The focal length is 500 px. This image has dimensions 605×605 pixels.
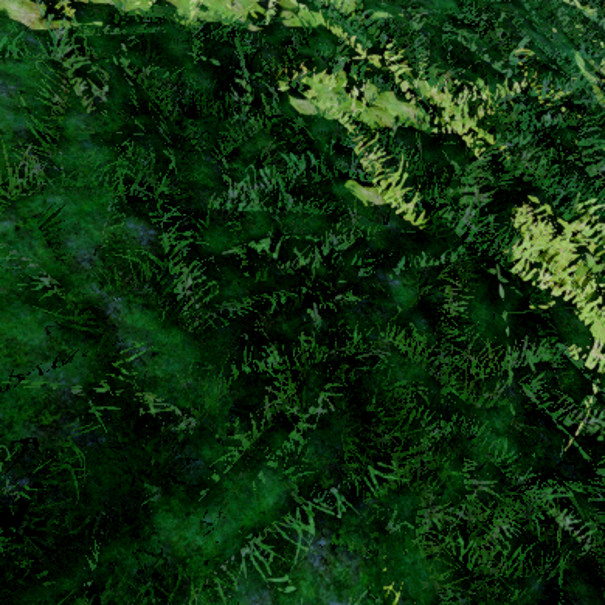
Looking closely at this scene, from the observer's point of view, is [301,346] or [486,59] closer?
[301,346]

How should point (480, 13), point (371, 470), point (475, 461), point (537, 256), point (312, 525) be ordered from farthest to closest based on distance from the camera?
point (480, 13) > point (537, 256) > point (475, 461) > point (371, 470) > point (312, 525)

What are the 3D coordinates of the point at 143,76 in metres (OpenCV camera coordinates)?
(-1.46, -2.11, 4.58)

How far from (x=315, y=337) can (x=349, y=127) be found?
2.44 metres

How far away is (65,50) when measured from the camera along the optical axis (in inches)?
177

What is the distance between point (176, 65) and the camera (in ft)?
15.9

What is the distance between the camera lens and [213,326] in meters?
3.69

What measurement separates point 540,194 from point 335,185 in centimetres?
271

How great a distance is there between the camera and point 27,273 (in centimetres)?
370

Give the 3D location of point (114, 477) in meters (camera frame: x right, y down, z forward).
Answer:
(-1.05, 0.97, 3.23)

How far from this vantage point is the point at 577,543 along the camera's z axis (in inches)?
155

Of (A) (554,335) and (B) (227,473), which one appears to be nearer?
(B) (227,473)

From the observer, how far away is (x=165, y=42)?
4.95 metres

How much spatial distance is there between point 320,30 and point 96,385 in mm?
4719

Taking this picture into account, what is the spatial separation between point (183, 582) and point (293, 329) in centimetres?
170

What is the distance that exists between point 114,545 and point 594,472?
3.65m

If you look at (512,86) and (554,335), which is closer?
(554,335)

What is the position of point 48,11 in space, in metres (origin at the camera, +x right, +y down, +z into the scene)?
(-2.38, -2.77, 4.70)

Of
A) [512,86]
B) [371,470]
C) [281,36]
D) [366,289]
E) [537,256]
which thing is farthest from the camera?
[512,86]

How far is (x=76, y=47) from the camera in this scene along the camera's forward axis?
4620mm

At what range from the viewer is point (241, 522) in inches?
135

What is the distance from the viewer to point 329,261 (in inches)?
173

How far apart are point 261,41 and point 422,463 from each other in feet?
15.2
